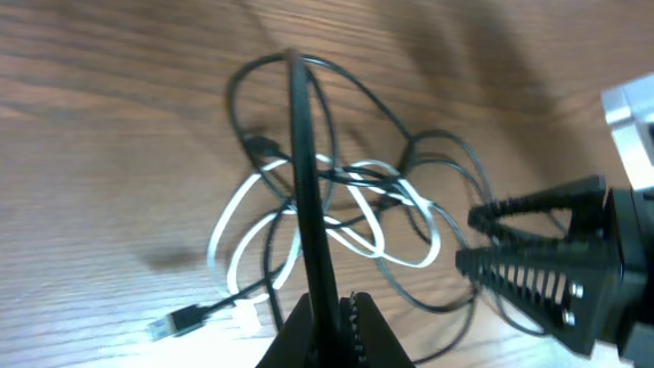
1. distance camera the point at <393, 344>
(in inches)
2.6 inches, roughly.
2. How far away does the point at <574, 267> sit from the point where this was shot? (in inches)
About 6.5 inches.
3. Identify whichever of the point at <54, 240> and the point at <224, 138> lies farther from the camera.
The point at <224, 138> lies farther out.
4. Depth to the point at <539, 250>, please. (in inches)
Approximately 7.1 inches.
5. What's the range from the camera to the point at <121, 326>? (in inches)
Around 9.9 inches.
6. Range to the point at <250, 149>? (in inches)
11.6 inches or so.
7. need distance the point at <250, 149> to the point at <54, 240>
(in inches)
Roughly 5.6 inches.
